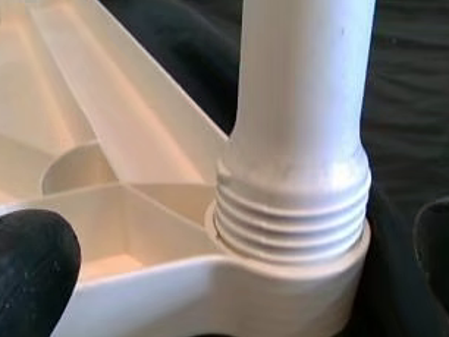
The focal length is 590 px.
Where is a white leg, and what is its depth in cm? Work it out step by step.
Pixel: (294, 175)
Edges: (242, 36), (367, 48)
Apparent span = sqrt((367 - 242)^2 + (48 - 36)^2) = 126 px
True span ≈ 3.4 cm
Distance = focal length * true span / apparent span = 590 * 3.4 / 126 = 15.9 cm
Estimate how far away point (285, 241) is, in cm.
17.1
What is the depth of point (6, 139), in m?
0.266
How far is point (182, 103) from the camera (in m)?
0.287
